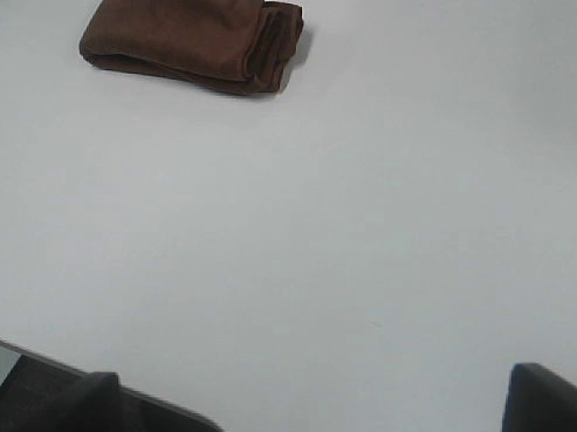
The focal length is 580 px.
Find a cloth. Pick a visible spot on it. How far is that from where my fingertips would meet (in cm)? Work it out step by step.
Where the fingertips would meet: at (310, 410), depth: about 12.0 cm
Cloth: at (232, 45), depth: about 47.5 cm
Ahead = object depth - fingertip depth = 47.5 - 12.0 = 35.5 cm
Right of the fingertips: about -6.2 cm
Down from the fingertips: about -20.3 cm
Distance = sqrt(ahead^2 + right^2 + down^2) = sqrt(35.5^2 + (-6.2)^2 + (-20.3)^2) = 41.4 cm
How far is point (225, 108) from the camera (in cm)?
48.5
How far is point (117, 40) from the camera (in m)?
0.484
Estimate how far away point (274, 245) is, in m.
0.411
